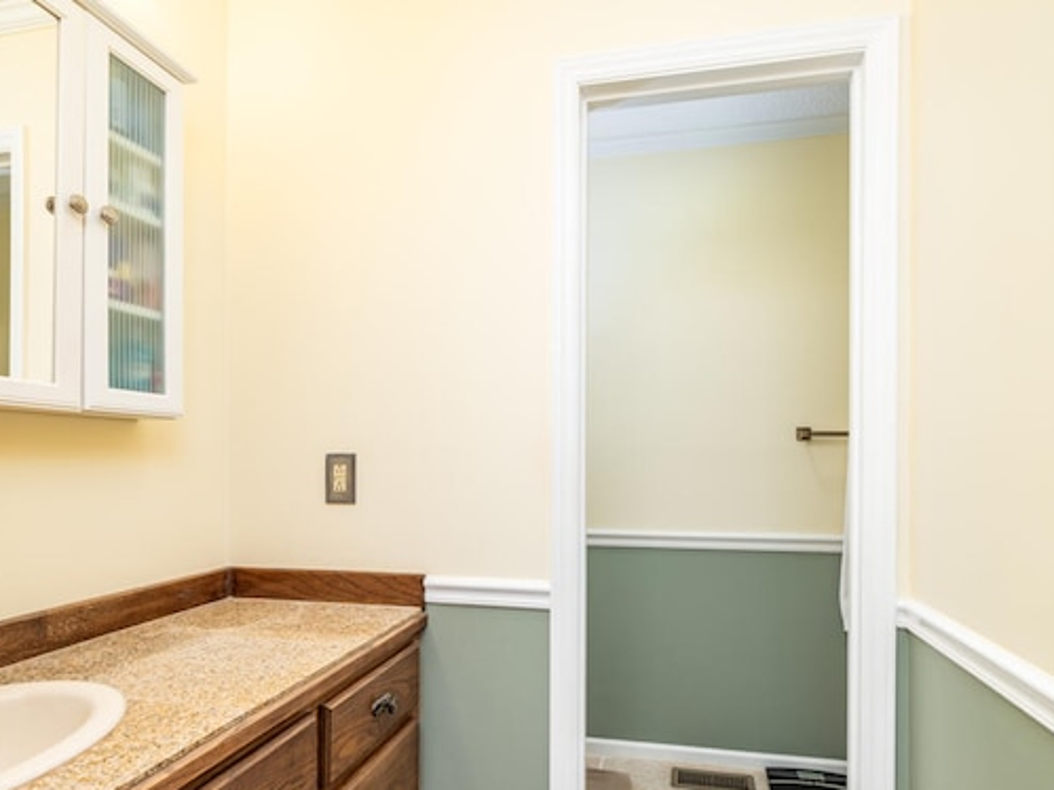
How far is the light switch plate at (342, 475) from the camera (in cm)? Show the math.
Edges: (340, 452), (340, 504)
Physical span ≈ 13.1 cm
Span in pixels = 504 − 452 = 52 px
Focal length ≈ 640 px
Depth = focal length × physical span / span in pixels = 640 × 13.1 / 52 = 161.2 cm
